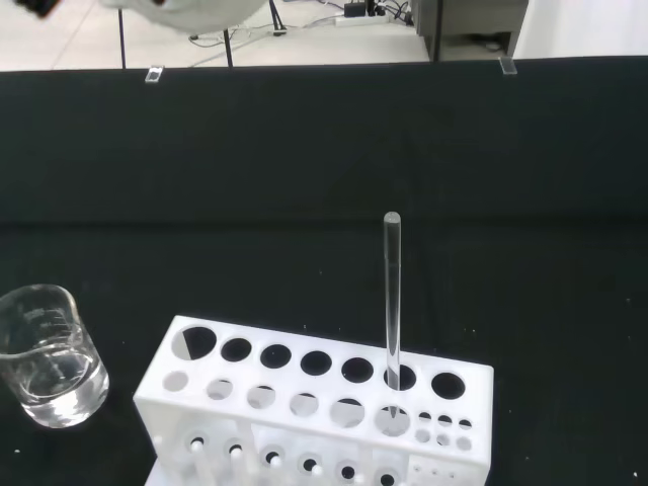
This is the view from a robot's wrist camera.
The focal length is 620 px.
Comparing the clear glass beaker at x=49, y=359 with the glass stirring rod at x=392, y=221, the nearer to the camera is the glass stirring rod.
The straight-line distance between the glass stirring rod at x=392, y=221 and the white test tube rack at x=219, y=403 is 18.7 centimeters.
